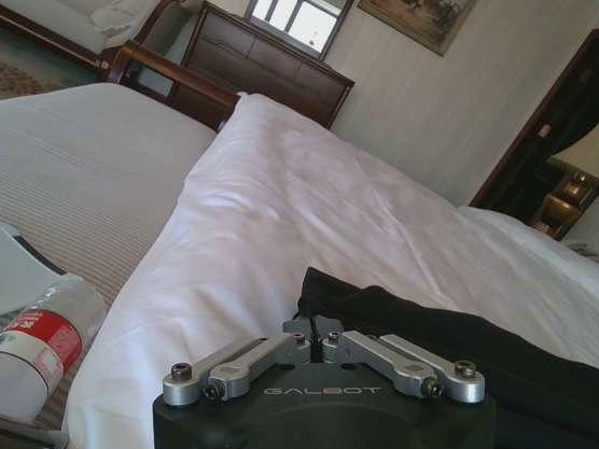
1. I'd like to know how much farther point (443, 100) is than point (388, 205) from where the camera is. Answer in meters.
Roughly 2.71 m.
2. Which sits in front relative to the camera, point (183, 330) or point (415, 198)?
Point (183, 330).
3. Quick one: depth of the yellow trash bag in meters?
Not visible.
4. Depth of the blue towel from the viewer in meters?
Not visible.
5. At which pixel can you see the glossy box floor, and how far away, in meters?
Not in frame.
